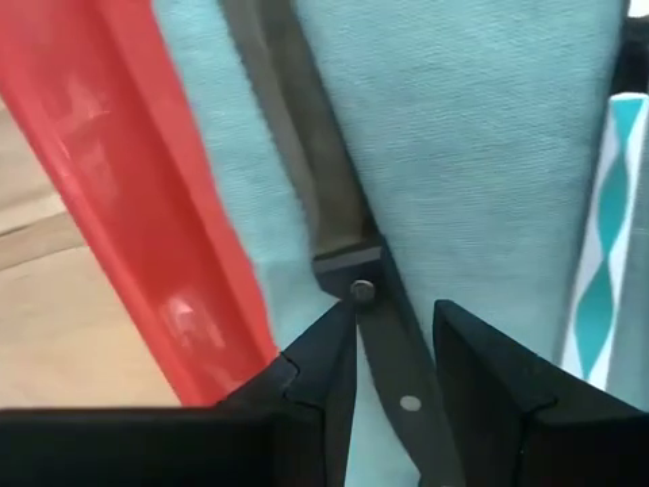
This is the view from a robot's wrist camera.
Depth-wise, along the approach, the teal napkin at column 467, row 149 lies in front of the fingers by 2.0 cm.
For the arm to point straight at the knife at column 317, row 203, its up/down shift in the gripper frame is 2.3 cm up.
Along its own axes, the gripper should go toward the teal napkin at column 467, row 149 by 1.8 cm right and 4.0 cm up.
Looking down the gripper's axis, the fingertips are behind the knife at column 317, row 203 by 3.1 cm.
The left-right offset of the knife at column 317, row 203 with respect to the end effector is 2.3 cm left.
